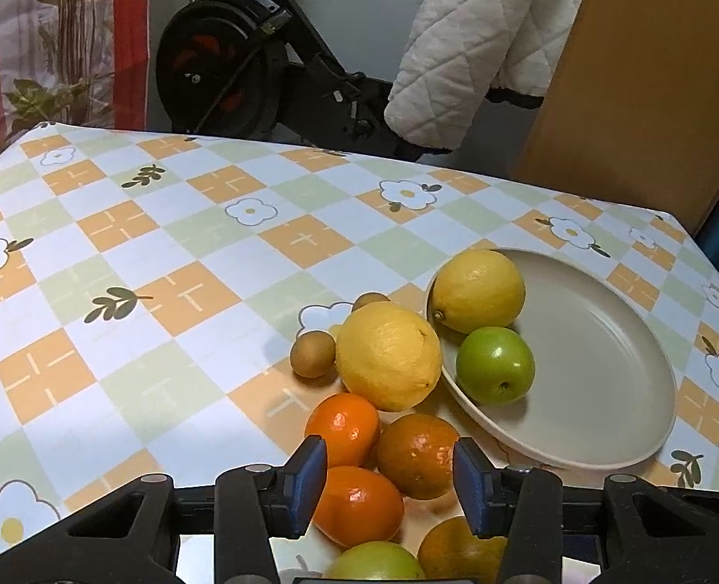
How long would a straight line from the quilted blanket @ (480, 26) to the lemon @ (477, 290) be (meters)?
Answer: About 0.627 meters.
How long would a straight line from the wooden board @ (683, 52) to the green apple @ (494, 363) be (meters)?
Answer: About 0.583 meters.
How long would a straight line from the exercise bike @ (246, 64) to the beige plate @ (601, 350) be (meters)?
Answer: About 1.124 meters.
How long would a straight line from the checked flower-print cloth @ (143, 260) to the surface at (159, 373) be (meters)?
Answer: About 0.107 meters.
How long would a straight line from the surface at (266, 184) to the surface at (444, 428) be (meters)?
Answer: About 0.297 meters.
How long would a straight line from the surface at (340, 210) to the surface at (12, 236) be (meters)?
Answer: About 0.292 meters.
